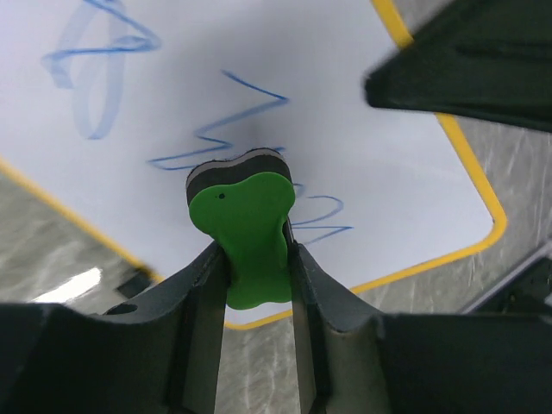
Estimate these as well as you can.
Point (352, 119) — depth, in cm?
14.5cm.

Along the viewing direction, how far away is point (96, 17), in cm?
13.1cm.

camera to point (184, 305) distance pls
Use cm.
8.0cm.

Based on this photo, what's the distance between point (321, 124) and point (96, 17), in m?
0.100m.

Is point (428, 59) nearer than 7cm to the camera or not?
No.

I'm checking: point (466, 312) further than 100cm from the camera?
No.

